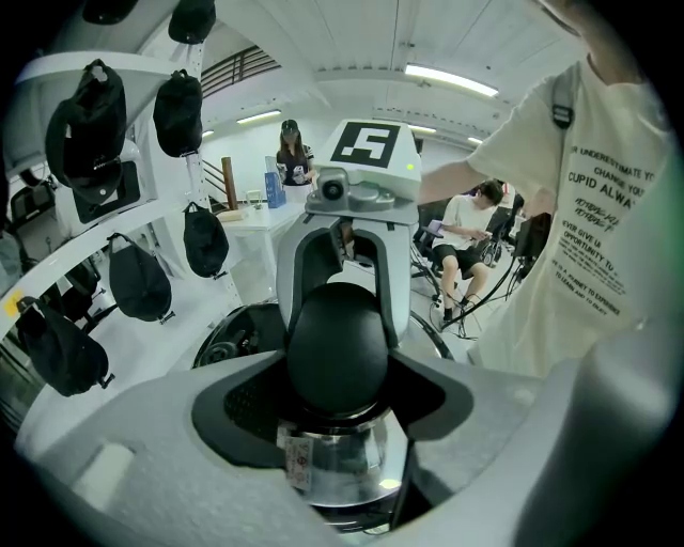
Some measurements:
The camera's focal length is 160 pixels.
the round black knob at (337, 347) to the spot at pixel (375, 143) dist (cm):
15.9
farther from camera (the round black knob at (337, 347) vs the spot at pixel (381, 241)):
spot at pixel (381, 241)
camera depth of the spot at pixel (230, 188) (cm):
289.7
